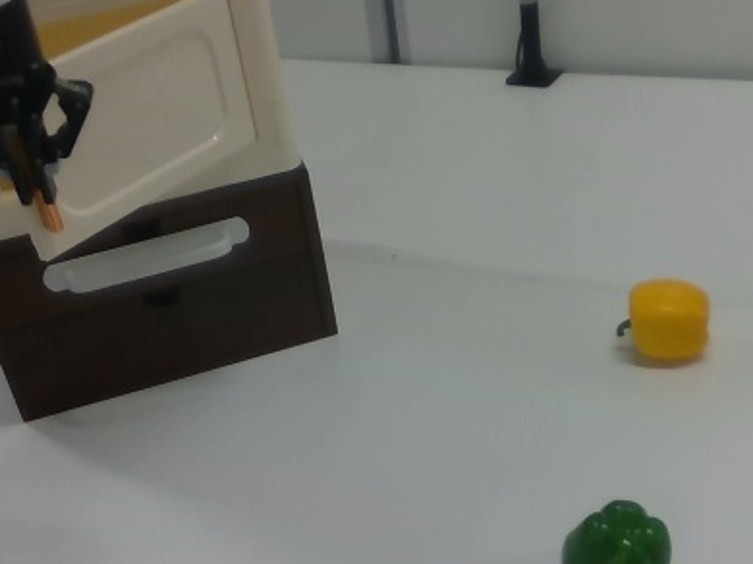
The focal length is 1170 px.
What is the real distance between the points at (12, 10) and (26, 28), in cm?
1.7
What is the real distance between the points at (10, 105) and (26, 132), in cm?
2.7
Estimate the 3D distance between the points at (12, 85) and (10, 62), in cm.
3.6
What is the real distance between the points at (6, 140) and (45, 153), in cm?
3.8
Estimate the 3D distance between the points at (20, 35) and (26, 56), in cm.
1.7
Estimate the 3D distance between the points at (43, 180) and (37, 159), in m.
0.021
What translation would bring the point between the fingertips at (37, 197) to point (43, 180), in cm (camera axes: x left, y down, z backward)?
-1.2, -1.2, 2.3
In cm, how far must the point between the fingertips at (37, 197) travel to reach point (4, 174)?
3.5
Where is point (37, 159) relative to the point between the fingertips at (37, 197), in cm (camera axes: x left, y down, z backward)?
-1.2, -2.7, 3.8
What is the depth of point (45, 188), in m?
0.956
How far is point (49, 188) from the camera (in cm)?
95.8
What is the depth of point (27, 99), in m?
0.902
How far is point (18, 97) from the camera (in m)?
0.891
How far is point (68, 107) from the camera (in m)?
0.909
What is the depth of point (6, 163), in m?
0.936
